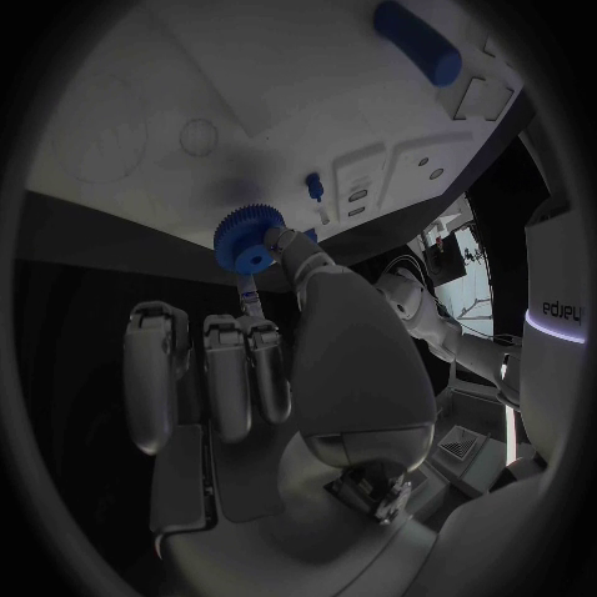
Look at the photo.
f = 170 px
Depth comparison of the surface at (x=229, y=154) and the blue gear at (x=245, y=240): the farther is the blue gear at (x=245, y=240).
